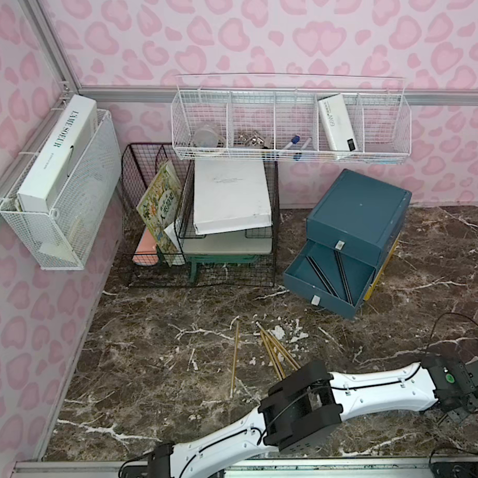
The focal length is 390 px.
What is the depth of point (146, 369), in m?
0.904
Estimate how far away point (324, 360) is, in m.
0.914
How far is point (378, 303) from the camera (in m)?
1.010
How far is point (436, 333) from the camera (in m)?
0.958
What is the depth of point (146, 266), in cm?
107.4
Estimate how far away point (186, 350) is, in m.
0.936
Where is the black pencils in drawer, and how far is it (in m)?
(326, 283), 0.951 m
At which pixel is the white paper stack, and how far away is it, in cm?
(228, 197), 90.4 cm
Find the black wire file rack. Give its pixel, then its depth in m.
(186, 222), 0.949 m
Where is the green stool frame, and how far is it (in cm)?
(193, 260), 97.7 cm
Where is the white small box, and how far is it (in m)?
(333, 108), 0.926 m
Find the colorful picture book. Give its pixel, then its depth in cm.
(158, 208), 100.0 cm
